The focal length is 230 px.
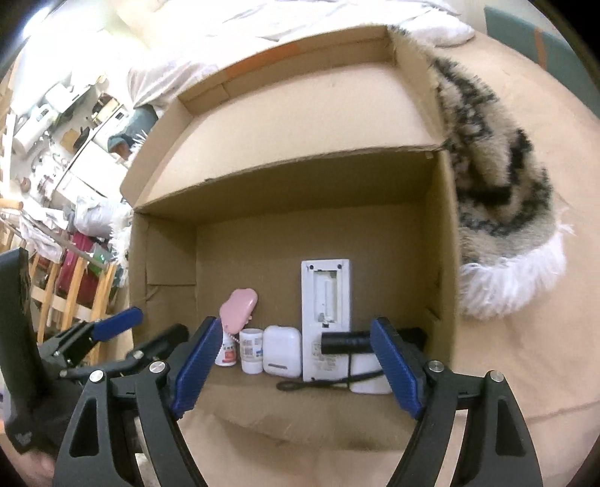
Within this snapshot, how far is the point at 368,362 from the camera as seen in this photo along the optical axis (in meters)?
0.17

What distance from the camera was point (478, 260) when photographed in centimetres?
15.0

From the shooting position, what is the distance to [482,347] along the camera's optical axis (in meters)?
0.15

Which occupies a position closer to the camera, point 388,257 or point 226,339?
point 388,257

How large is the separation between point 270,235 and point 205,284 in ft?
0.36

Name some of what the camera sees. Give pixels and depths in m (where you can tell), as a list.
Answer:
- furry striped blanket (498, 210)
- black cylinder (345, 343): 0.172 m
- open cardboard box (442, 244): 0.116 m
- white pill bottle (225, 354): 0.232 m
- white earbud case (282, 350): 0.210 m
- pink heart-shaped case (238, 309): 0.233 m

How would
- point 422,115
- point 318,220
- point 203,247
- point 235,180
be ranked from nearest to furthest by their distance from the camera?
point 422,115 → point 235,180 → point 318,220 → point 203,247

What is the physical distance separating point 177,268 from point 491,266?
1.067 feet

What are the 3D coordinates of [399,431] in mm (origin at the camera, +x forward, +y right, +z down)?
(113, 69, 117)

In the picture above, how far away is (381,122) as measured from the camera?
11.6 cm

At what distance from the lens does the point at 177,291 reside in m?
0.25

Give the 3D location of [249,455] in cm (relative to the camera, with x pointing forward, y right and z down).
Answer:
(18.6, -5.6, 22.2)

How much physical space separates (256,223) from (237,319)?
0.349 ft

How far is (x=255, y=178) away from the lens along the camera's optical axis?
0.488 ft

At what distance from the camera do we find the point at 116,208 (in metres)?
1.43

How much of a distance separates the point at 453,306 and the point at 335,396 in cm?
13.1

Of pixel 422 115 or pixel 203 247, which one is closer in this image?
pixel 422 115

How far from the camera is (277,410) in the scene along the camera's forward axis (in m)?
0.15
